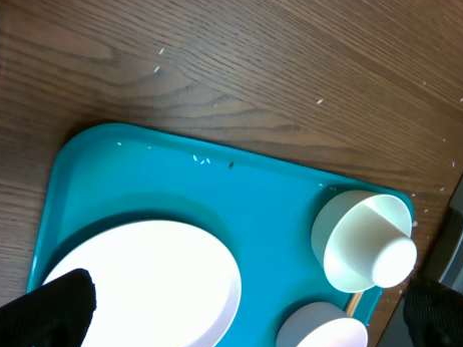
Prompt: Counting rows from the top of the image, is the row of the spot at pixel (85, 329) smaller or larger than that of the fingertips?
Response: larger

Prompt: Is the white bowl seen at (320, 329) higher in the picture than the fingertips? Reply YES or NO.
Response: NO

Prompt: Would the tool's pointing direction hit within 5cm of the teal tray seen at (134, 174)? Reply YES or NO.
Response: NO

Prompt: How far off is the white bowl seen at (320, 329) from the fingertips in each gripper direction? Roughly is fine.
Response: 8cm to the right / 25cm down / 18cm forward

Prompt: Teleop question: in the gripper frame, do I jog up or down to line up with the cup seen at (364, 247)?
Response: down

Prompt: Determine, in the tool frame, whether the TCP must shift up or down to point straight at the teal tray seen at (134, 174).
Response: down

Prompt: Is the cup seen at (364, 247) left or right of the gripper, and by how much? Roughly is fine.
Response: 11cm to the right

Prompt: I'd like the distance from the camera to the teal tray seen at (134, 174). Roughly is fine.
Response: 28cm

